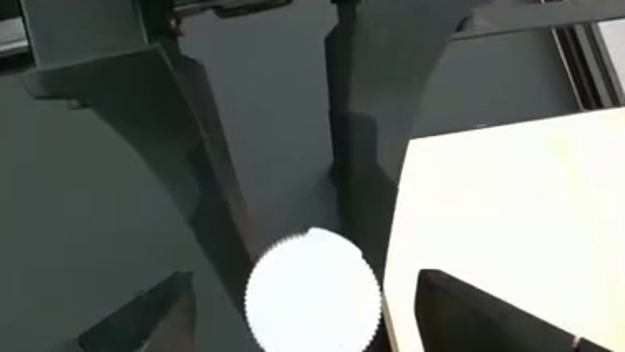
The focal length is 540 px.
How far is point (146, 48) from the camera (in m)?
0.101
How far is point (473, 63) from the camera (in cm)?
40.3
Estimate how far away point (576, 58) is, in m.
0.399
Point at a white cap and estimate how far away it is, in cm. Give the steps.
Pixel: (314, 301)
Edges: (252, 333), (372, 273)
Span in pixels = sqrt((372 - 252)^2 + (333 - 273)^2) = 134 px
Actual span ≈ 2.6 cm
Depth = focal length * actual span / span in pixels = 540 * 2.6 / 134 = 10.5 cm
